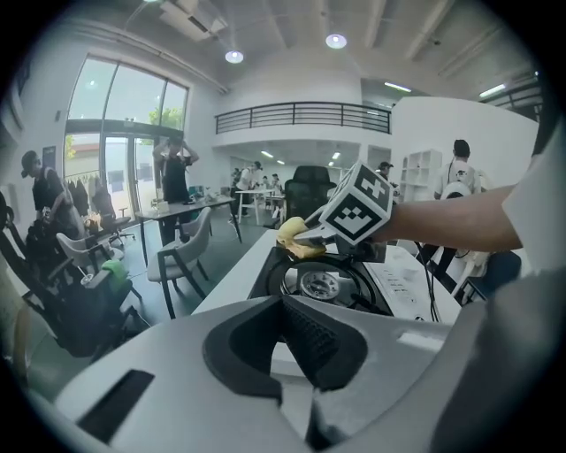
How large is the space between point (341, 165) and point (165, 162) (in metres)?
5.264

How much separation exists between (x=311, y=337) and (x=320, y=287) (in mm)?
149

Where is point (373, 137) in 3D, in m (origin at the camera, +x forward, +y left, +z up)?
(3.116, -2.784, 2.744)

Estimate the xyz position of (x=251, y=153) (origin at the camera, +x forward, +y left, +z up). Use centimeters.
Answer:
(509.9, 124.9, 312.2)

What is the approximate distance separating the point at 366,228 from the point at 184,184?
6.986ft

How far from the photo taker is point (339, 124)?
327.4 centimetres

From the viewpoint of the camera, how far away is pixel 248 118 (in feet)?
12.513

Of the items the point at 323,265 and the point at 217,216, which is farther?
the point at 217,216

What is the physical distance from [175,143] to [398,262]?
2316 mm

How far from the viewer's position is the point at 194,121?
129.22 inches

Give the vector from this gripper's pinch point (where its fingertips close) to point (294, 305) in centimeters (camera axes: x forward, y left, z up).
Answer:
(-2.1, -0.1, -0.3)

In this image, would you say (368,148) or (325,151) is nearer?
(368,148)

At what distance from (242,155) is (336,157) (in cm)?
380.8

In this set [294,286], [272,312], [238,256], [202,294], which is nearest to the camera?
[272,312]

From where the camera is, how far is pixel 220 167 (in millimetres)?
4944

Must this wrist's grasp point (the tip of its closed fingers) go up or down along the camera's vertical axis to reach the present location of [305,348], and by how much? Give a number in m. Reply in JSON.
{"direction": "down", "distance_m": 0.026}

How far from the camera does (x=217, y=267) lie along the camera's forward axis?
148.6 cm

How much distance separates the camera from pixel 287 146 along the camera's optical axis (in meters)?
4.555

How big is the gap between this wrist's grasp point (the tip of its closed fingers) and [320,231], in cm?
14.7

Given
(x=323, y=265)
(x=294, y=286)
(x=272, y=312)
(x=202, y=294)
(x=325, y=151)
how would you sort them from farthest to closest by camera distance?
1. (x=325, y=151)
2. (x=202, y=294)
3. (x=323, y=265)
4. (x=294, y=286)
5. (x=272, y=312)

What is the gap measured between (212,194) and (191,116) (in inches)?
165.79

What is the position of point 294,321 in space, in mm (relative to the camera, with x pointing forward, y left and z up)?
(84, -10, -67)

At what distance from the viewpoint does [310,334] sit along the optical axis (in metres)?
0.069

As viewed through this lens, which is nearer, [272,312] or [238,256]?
[272,312]

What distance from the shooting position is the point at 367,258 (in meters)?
0.208

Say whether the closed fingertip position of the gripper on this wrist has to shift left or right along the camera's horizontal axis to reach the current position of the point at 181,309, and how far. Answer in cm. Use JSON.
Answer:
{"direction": "left", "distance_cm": 86.4}

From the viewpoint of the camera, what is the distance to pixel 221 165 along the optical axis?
4.954 meters
